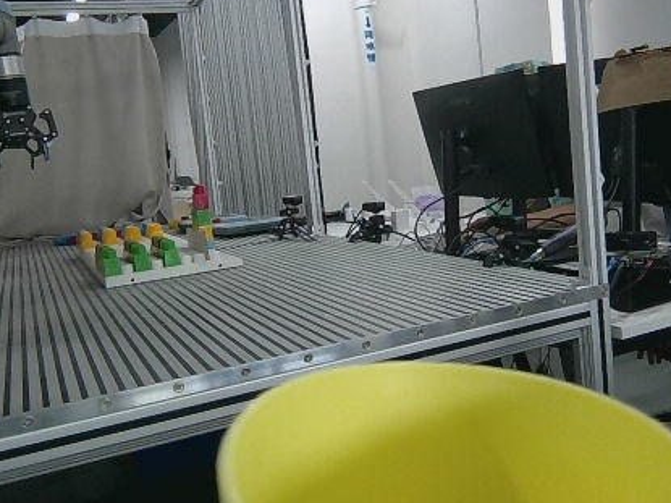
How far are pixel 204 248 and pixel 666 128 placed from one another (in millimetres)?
1042

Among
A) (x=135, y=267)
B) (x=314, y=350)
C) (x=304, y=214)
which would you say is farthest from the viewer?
(x=304, y=214)

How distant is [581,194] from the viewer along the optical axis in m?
1.102

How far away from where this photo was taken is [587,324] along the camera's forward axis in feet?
3.650

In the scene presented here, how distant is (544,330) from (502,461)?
98.0 centimetres

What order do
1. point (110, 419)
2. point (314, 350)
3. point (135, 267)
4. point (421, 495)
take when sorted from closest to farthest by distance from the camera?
point (421, 495)
point (110, 419)
point (314, 350)
point (135, 267)

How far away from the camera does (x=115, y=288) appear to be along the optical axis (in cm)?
161.8

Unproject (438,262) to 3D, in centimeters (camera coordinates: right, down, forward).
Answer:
(20.5, 2.2, 148.2)

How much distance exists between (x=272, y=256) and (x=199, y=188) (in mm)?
241

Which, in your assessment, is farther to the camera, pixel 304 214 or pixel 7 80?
pixel 304 214

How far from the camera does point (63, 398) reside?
34.46 inches

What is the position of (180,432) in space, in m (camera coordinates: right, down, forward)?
(-0.180, 0.210, 0.895)

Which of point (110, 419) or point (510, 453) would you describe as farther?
point (110, 419)

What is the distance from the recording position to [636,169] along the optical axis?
1.493 m

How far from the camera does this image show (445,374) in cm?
15.3

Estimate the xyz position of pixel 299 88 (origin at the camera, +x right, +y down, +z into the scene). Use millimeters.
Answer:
(-104, -480, 2201)

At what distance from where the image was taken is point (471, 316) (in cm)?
103.8

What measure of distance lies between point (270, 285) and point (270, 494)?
52.62 inches

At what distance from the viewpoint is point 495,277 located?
1269mm

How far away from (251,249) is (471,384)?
1891 millimetres

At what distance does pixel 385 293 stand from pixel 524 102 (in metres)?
0.729

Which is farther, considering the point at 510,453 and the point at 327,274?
the point at 327,274

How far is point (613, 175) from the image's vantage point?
153.4cm
